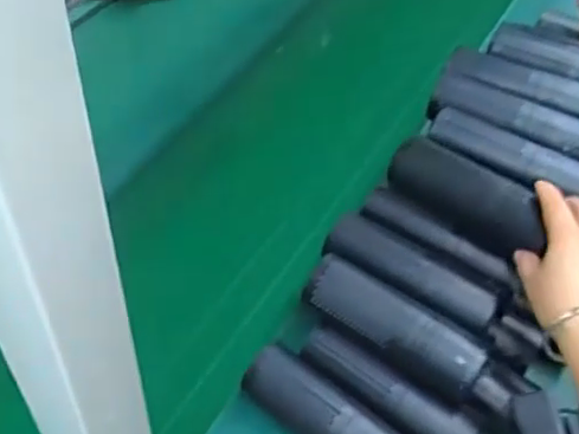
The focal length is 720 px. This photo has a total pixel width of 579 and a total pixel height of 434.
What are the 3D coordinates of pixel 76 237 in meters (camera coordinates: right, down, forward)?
(-0.069, 0.007, 0.232)

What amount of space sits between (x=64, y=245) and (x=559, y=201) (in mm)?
447

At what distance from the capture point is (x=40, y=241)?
214 millimetres

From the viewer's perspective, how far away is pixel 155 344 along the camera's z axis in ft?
2.20

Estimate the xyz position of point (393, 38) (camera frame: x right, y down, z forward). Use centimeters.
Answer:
(14.9, -25.6, 103.4)

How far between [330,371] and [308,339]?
0.04m

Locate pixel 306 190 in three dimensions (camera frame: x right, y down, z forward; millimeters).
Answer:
(18, -28, 787)

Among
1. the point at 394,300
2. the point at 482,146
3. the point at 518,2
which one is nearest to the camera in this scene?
the point at 394,300

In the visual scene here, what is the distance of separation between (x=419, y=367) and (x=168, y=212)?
28.5 cm

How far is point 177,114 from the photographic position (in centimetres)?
90.9

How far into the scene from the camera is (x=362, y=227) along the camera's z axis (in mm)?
677

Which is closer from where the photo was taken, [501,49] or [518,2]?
[501,49]

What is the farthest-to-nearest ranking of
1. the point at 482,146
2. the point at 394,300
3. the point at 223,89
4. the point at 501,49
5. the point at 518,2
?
the point at 518,2
the point at 223,89
the point at 501,49
the point at 482,146
the point at 394,300

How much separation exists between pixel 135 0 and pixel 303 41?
25.9 cm

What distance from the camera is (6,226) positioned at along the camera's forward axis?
0.20 metres

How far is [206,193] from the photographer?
2.408 ft

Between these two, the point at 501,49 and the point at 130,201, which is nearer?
the point at 130,201

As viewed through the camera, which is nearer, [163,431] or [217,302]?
[163,431]

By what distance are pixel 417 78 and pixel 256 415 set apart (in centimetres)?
53.5

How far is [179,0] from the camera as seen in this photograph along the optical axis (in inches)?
42.66

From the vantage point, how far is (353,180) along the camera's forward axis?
828 mm

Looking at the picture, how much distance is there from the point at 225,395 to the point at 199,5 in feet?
2.08

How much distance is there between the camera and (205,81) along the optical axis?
37.81 inches
